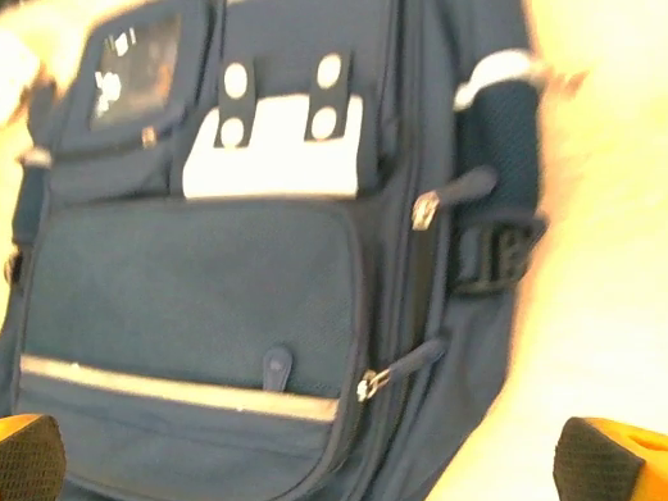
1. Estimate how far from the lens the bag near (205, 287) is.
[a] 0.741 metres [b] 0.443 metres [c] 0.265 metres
c
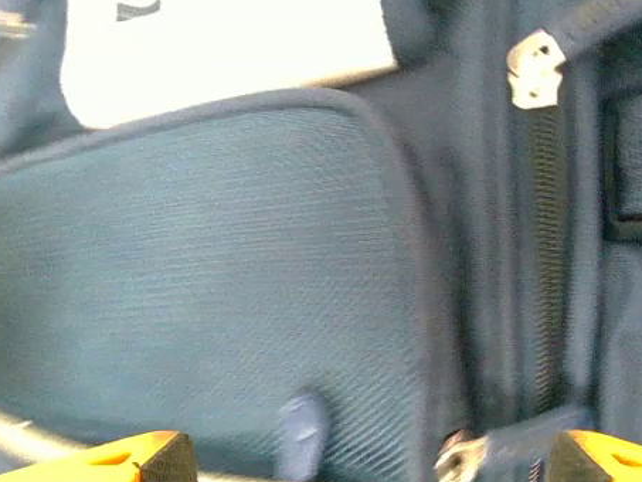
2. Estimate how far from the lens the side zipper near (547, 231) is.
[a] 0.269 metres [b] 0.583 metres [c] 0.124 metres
c
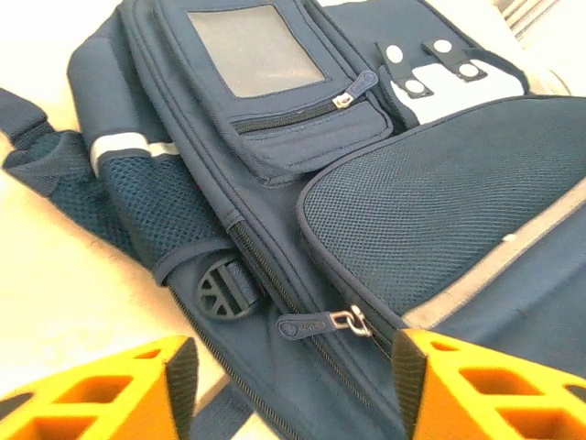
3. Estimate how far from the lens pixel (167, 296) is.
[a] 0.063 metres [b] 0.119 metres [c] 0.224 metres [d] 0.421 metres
c
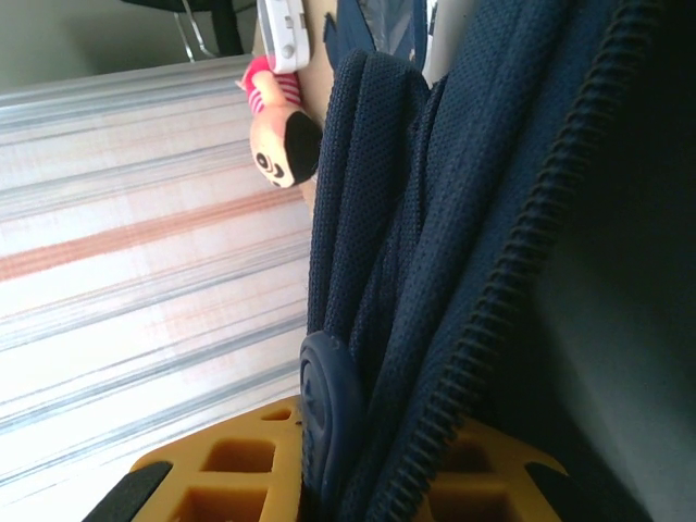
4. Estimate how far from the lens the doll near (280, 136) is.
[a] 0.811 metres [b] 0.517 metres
b
